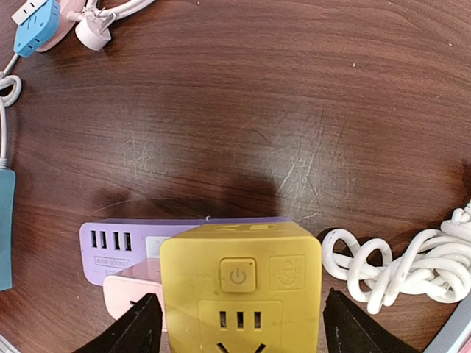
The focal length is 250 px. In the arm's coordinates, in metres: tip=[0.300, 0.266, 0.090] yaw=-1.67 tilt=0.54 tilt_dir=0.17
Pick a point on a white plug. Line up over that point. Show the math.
White plug: at (92, 31)
Spot straight below the gripper: (243, 308)
Offset right in the picture ≈ -0.138 m
Offset up in the picture ≈ 0.194 m
Picture right, in the arm's axes = (cos(yaw), sin(yaw)) = (cos(-1.67), sin(-1.67)) = (-0.099, -0.995)
Picture up, in the arm's axes = (-sin(yaw), cos(yaw)) = (0.995, -0.099)
Move = offset right · picture right + offset up · picture up = -0.138 · (-0.099, -0.995) + 0.194 · (0.995, -0.099) = (0.207, 0.118) m
Target = tip + move = (0.300, 0.266) + (0.207, 0.118) = (0.507, 0.384) m
Length of the move = √(0.207² + 0.118²) = 0.238 m
Lined up before the move (within 0.02 m)? 0.238 ≥ 0.02, so no
